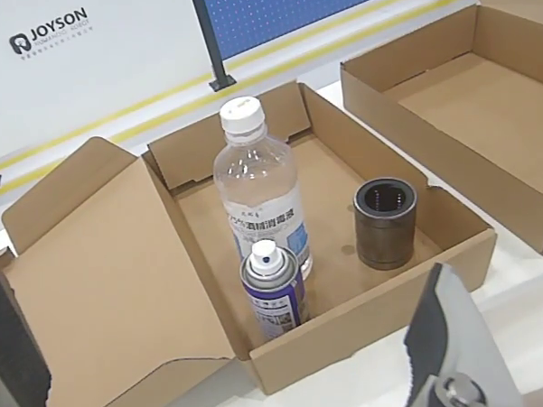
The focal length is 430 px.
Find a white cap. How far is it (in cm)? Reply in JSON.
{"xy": [240, 118], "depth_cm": 29.8}
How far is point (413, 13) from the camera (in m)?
2.360
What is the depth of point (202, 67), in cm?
244.7
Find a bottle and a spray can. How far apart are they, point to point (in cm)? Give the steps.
Bottle: pixel (257, 174), depth ~ 31.8 cm
Spray can: pixel (273, 281), depth ~ 30.3 cm
Difference in the image plane ~ 7.7 cm
Depth difference = 31.8 - 30.3 = 1.5 cm
Total distance = sqrt(difference in the image plane**2 + depth difference**2) = sqrt(7.7**2 + 1.5**2) = 7.8 cm
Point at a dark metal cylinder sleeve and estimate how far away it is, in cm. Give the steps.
Pixel: (385, 204)
Edges: (385, 178), (385, 269)
Span in the image = 269 - 178 = 91 px
Real span ~ 8.1 cm
Depth = focal length * real span / span in the image = 430 * 8.1 / 91 = 38.3 cm
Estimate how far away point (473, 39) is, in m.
0.575
